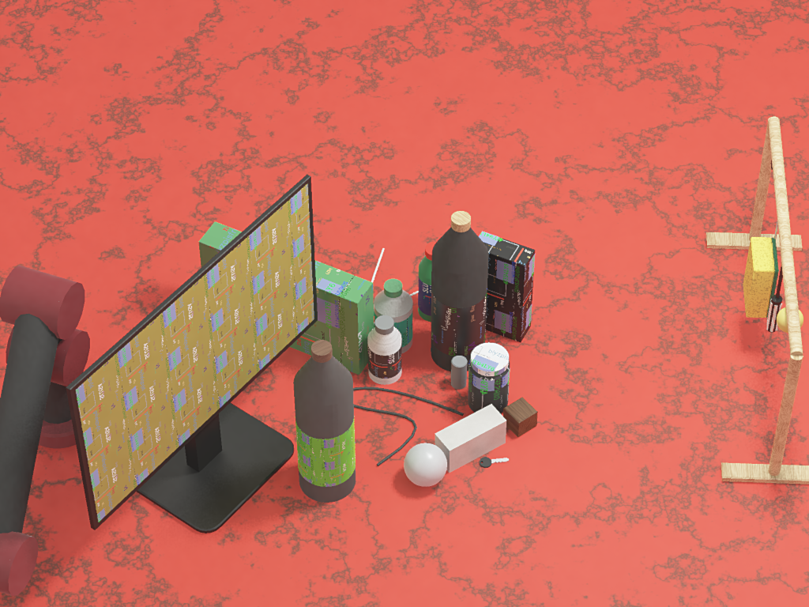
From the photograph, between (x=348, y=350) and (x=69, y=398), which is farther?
(x=348, y=350)

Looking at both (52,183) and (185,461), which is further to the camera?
(52,183)

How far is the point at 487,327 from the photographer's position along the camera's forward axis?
3.65 metres

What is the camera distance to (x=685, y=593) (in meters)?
3.30

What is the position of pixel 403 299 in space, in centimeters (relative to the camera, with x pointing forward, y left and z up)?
(355.2, 0.2, 0.7)

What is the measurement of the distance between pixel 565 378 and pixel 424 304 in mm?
262

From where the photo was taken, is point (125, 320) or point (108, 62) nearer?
point (125, 320)

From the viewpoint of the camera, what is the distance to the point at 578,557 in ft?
10.98

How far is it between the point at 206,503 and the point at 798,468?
91.3 cm

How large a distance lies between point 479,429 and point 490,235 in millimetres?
319

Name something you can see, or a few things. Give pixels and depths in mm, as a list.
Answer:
- bottle [458, 292]: 3452 mm
- block [472, 437]: 3432 mm

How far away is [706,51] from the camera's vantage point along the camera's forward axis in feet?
13.50

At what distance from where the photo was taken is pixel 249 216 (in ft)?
12.56

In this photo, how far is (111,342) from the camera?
3638mm

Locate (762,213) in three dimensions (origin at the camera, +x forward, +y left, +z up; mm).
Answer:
(3719, -598, 150)

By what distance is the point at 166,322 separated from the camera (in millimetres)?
3131

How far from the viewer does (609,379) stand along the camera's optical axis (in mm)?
3582

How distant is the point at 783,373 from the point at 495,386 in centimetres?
48.4
